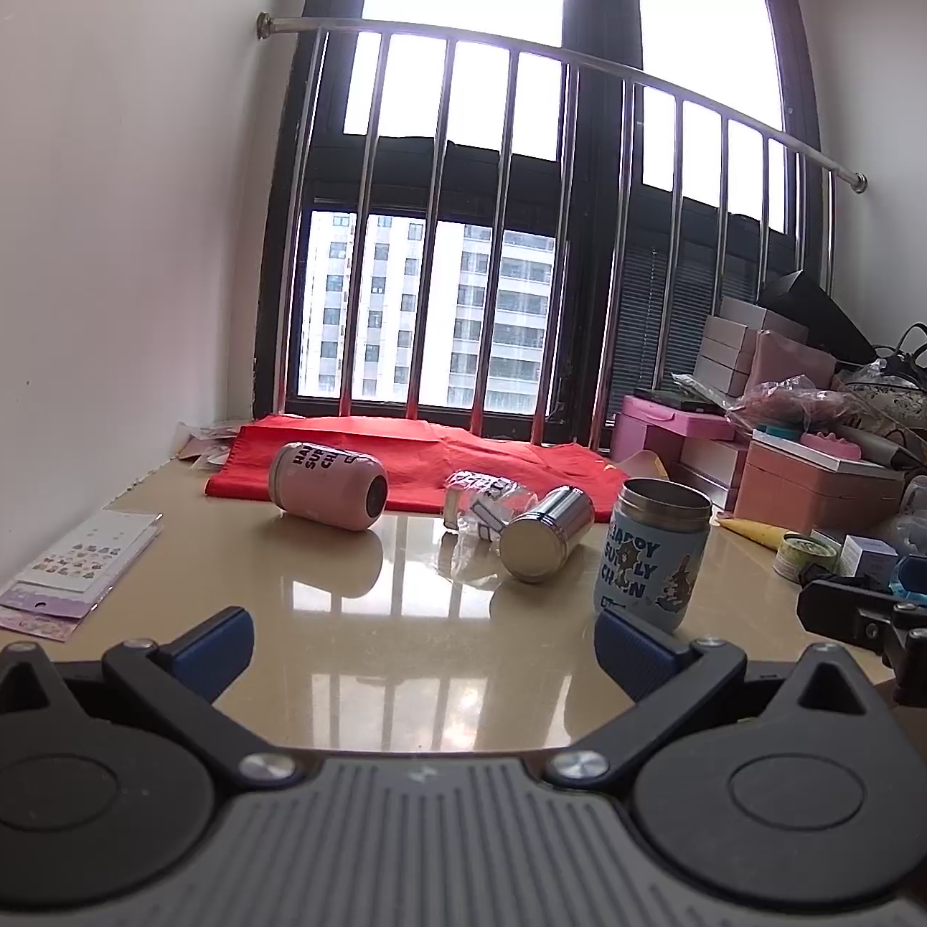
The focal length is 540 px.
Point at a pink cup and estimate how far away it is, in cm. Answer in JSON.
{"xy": [328, 486], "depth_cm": 54.5}
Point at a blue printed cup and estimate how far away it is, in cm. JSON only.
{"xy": [655, 553], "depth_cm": 36.9}
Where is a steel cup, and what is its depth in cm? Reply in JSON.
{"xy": [545, 533], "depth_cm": 47.0}
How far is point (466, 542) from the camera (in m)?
0.57
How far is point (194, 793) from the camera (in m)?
0.05
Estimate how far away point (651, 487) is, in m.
0.43
